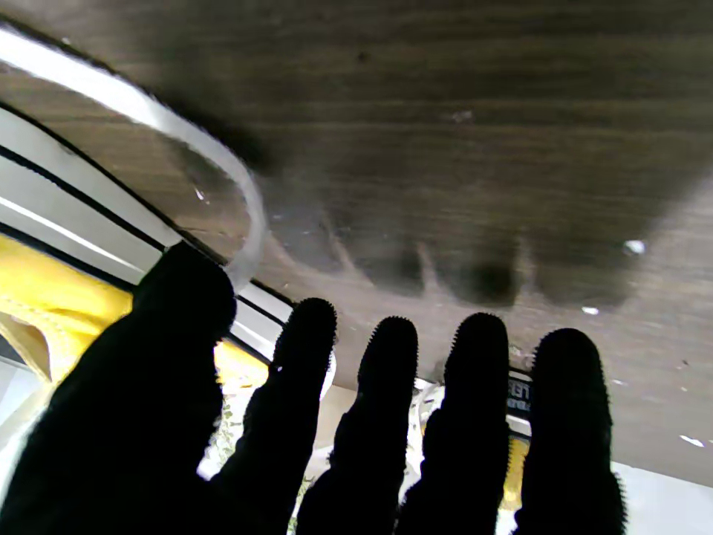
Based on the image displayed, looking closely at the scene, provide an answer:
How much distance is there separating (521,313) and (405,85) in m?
0.10

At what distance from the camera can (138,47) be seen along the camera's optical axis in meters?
0.09

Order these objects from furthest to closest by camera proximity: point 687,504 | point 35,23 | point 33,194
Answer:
point 687,504
point 33,194
point 35,23

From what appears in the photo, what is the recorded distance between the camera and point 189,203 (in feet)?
0.51

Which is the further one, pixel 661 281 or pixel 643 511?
pixel 643 511

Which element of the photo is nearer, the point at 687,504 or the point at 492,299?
the point at 492,299

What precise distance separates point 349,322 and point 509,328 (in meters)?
0.10

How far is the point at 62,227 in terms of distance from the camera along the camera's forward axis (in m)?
0.13

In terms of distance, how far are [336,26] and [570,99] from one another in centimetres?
4.0

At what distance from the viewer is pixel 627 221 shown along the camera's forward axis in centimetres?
9.1

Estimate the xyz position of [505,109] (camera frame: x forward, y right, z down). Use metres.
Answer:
(0.074, 0.026, -0.028)

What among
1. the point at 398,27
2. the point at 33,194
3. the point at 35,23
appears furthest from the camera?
the point at 33,194

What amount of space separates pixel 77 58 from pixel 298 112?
57mm

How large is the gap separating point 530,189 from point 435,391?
206 millimetres

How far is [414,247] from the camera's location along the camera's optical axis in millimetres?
130

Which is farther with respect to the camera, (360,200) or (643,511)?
(643,511)

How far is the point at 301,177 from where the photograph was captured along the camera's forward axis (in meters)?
0.11

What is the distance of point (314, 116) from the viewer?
0.297 ft

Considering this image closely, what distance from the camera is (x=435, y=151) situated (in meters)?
0.09

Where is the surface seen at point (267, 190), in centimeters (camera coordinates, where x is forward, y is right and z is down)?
(12.6, -2.8, -2.4)

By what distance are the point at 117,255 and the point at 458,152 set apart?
0.404 ft

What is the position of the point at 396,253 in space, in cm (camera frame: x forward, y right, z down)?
(13.8, 1.4, -0.4)

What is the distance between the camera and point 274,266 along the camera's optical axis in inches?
7.51
